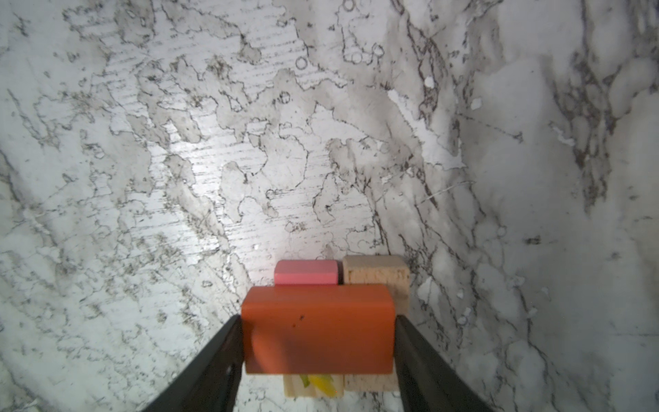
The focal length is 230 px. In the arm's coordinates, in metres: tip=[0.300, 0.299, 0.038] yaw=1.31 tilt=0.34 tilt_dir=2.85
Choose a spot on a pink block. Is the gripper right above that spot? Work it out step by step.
Pink block: pixel (293, 272)
Going straight down, the gripper lands at: (317, 329)
Offset right in the picture ≈ -0.011 m
Offset up in the picture ≈ 0.018 m
Picture right, in the arm's axes = (cos(yaw), sin(yaw)) = (cos(1.31), sin(1.31)) = (0.258, 0.966)
Picture up, in the arm's axes = (-sin(yaw), cos(yaw)) = (-0.966, 0.258)
Move = offset right × picture right + offset up × picture up = -0.011 × (0.258, 0.966) + 0.018 × (-0.966, 0.258) = (-0.020, -0.006) m
Goal = tip + move = (0.300, 0.299) + (-0.020, -0.006) = (0.280, 0.293) m
Length of the move = √((-0.020)² + (-0.006)²) = 0.021 m
Lined up (within 0.02 m)? 0.021 ≥ 0.02, so no
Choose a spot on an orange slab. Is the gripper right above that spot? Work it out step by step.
Orange slab: pixel (312, 329)
Going straight down, the gripper lands at: (317, 329)
Offset right in the picture ≈ -0.002 m
Offset up in the picture ≈ 0.003 m
Picture right, in the arm's axes = (cos(yaw), sin(yaw)) = (cos(1.31), sin(1.31)) = (0.258, 0.966)
Picture up, in the arm's axes = (-sin(yaw), cos(yaw)) = (-0.966, 0.258)
Move = offset right × picture right + offset up × picture up = -0.002 × (0.258, 0.966) + 0.003 × (-0.966, 0.258) = (-0.003, -0.001) m
Goal = tip + move = (0.300, 0.299) + (-0.003, -0.001) = (0.297, 0.298) m
Length of the move = √((-0.003)² + (-0.001)²) = 0.003 m
Lined up (within 0.02 m)? 0.003 < 0.02, so yes
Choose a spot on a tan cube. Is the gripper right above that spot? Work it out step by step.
Tan cube: pixel (365, 269)
Going straight down, the gripper lands at: (317, 329)
Offset right in the picture ≈ 0.021 m
Offset up in the picture ≈ 0.019 m
Picture right, in the arm's axes = (cos(yaw), sin(yaw)) = (cos(1.31), sin(1.31)) = (0.258, 0.966)
Picture up, in the arm's axes = (-sin(yaw), cos(yaw)) = (-0.966, 0.258)
Move = offset right × picture right + offset up × picture up = 0.021 × (0.258, 0.966) + 0.019 × (-0.966, 0.258) = (-0.013, 0.025) m
Goal = tip + move = (0.300, 0.299) + (-0.013, 0.025) = (0.287, 0.324) m
Length of the move = √((-0.013)² + 0.025²) = 0.028 m
Lined up (within 0.02 m)? 0.028 ≥ 0.02, so no
